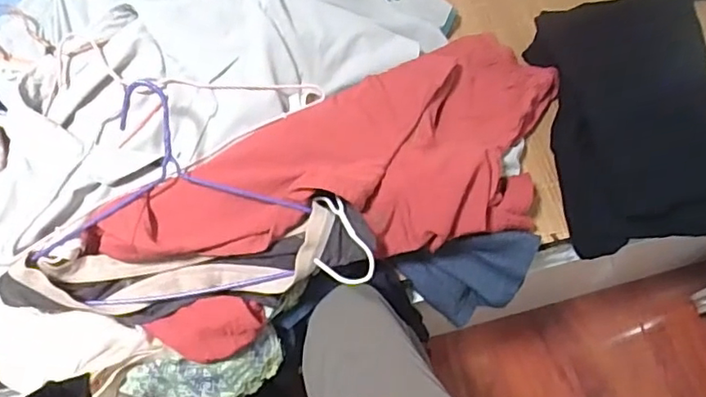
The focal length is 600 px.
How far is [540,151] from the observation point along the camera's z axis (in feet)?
2.526

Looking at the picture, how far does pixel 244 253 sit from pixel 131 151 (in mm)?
176

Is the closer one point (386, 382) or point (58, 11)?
point (386, 382)

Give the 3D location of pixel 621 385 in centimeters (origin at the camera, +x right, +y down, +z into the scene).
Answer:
(46.8, 32.5, 103.1)

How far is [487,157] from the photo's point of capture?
25.90 inches

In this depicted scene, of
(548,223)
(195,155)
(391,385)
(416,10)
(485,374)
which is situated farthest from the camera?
(485,374)

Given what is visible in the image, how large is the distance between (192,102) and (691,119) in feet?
2.050

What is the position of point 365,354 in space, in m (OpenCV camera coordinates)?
(0.013, 0.158, 0.605)

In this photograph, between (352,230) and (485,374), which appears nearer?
(352,230)

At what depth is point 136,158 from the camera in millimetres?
668

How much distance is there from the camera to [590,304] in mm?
1097

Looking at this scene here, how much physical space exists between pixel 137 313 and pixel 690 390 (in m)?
0.970

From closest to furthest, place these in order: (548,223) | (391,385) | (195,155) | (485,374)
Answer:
1. (391,385)
2. (195,155)
3. (548,223)
4. (485,374)

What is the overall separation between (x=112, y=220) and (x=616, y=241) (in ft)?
1.917

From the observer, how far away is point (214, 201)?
630mm

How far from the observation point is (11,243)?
2.039 feet

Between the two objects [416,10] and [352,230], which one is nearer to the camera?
[352,230]

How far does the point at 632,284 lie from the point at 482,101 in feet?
2.036

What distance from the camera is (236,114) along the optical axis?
2.229 feet

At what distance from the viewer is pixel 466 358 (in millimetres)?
1058

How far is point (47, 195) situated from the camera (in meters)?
0.641

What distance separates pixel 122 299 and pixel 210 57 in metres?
0.284

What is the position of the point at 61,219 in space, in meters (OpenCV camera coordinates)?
(-0.308, 0.022, 0.639)
